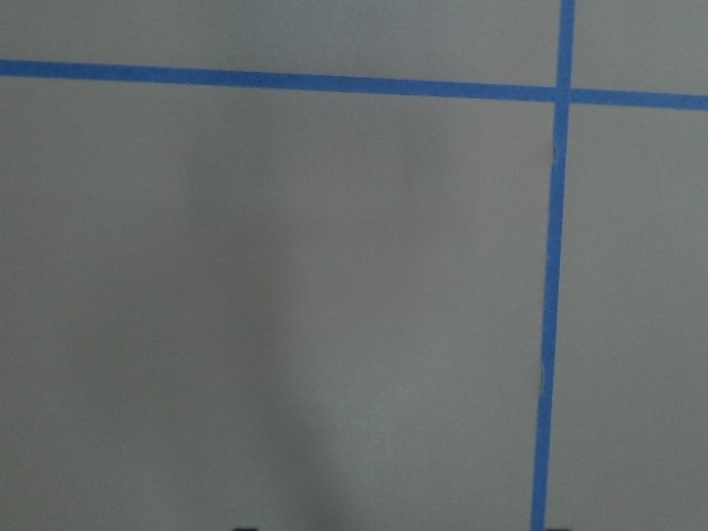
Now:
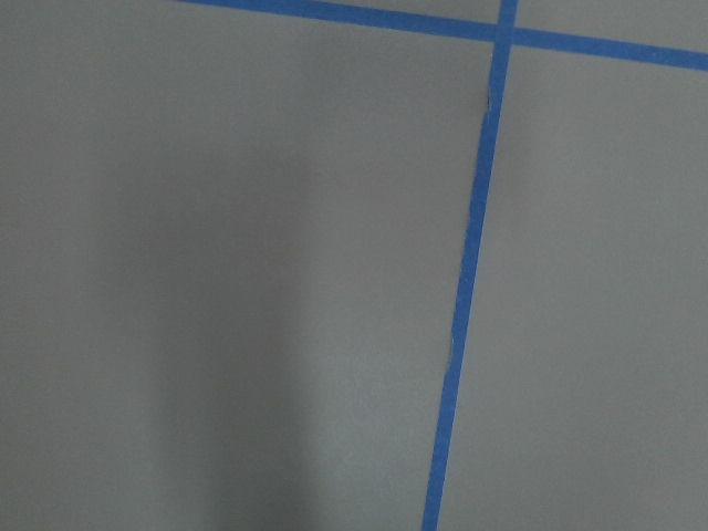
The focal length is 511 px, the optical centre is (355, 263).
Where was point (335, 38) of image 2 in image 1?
[417, 109]
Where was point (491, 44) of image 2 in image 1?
[552, 104]
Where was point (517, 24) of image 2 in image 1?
[573, 86]
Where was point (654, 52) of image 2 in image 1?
[690, 100]
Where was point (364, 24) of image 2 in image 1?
[442, 96]
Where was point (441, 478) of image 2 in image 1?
[544, 496]
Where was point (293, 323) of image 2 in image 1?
[398, 366]
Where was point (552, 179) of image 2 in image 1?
[616, 216]
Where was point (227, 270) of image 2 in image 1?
[335, 323]
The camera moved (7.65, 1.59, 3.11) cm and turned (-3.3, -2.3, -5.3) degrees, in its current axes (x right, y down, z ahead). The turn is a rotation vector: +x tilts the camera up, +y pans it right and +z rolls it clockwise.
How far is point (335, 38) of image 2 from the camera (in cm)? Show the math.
In image 1: (417, 109)
Lens distortion: small
Corrected for the turn = (417, 109) rotated by (3.3, 2.3, 5.3) degrees = (455, 83)
Disparity in x = 455 - 335 = 120 px
Pixels from centre = 455 - 355 = 100 px
Depth = (focal length · move right - pixels from centre · move ahead) / disparity = (511 · 7.65 - 100 · 3.11) / 120 = (3909.15 - 311) / 120 = 3598.15 / 120 = 30.0 cm
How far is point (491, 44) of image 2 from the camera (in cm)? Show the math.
In image 1: (552, 104)
Lens distortion: small
Corrected for the turn = (552, 104) rotated by (3.3, 2.3, 5.3) degrees = (596, 89)
Disparity in x = 596 - 491 = 105 px
Pixels from centre = 596 - 355 = 241 px
Depth = (focal length · move right - pixels from centre · move ahead) / disparity = (511 · 7.65 - 241 · 3.11) / 105 = (3909.15 - 749.51) / 105 = 3159.64 / 105 = 30.1 cm
